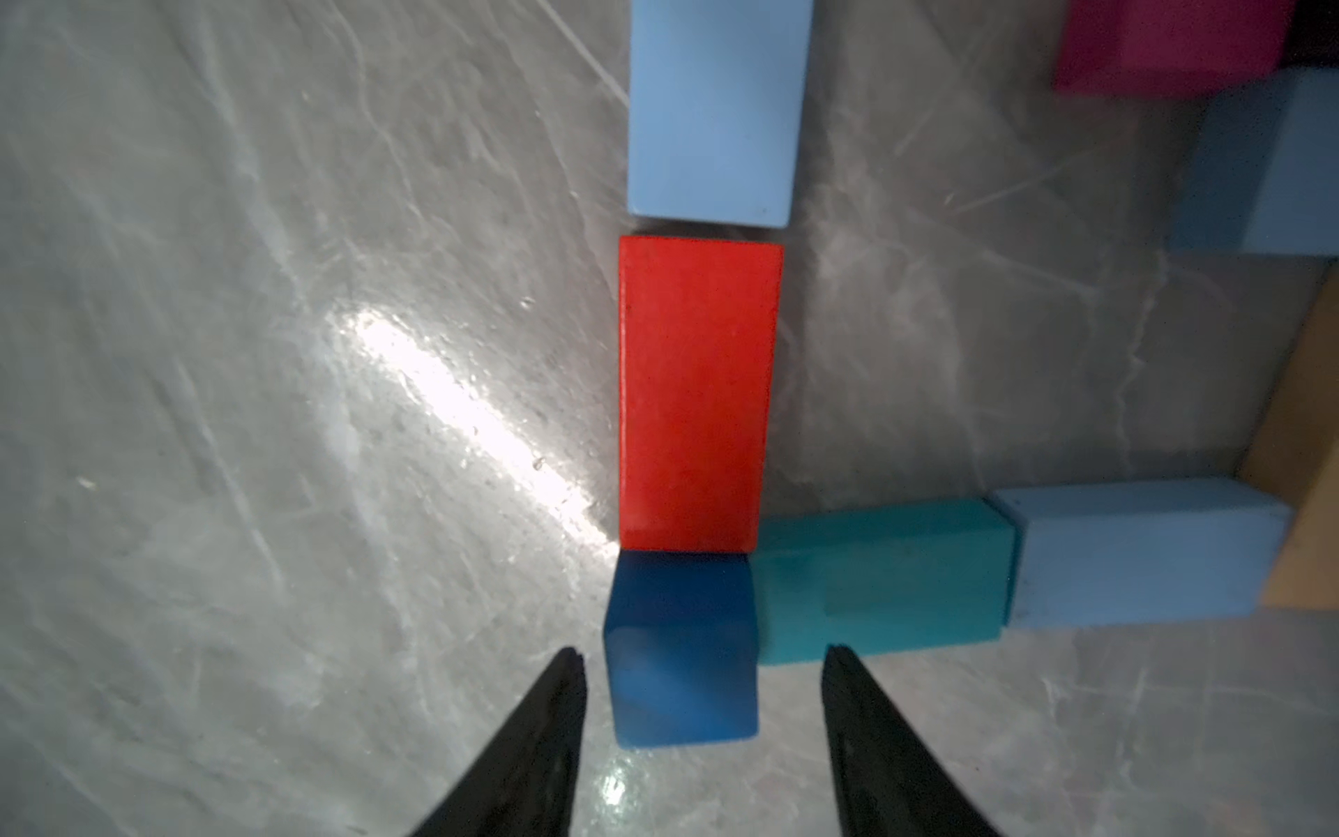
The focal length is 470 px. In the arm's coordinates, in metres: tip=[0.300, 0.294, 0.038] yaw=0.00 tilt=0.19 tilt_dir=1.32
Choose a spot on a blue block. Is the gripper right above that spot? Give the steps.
Blue block: pixel (718, 54)
Spot straight below the gripper: (680, 680)
Error right in the image ≈ 0.006 m
Error up in the image ≈ 0.105 m
Image right, in the arm's axes = (cos(yaw), sin(yaw)) = (cos(0.00), sin(0.00)) = (1.000, 0.000)
Image up, in the arm's axes = (-sin(yaw), cos(yaw)) = (0.000, 1.000)
Move = error right · image right + error up · image up = 0.006 · (1.000, 0.000) + 0.105 · (0.000, 1.000) = (0.006, 0.105) m
Target = tip + move = (0.300, 0.294) + (0.006, 0.105) = (0.306, 0.399) m
Length of the move = √(0.006² + 0.105²) = 0.105 m
Lined up (within 0.02 m)? 0.105 ≥ 0.02, so no
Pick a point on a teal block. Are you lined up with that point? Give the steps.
Teal block: pixel (881, 579)
Spot straight below the gripper: (680, 680)
Error right in the image ≈ 0.046 m
Error up in the image ≈ 0.011 m
Image right, in the arm's axes = (cos(yaw), sin(yaw)) = (cos(0.00), sin(0.00)) = (1.000, 0.000)
Image up, in the arm's axes = (-sin(yaw), cos(yaw)) = (0.000, 1.000)
Move = error right · image right + error up · image up = 0.046 · (1.000, 0.000) + 0.011 · (0.000, 1.000) = (0.046, 0.011) m
Target = tip + move = (0.300, 0.294) + (0.046, 0.011) = (0.346, 0.305) m
Length of the move = √(0.046² + 0.011²) = 0.047 m
Lined up (within 0.02 m)? 0.047 ≥ 0.02, so no
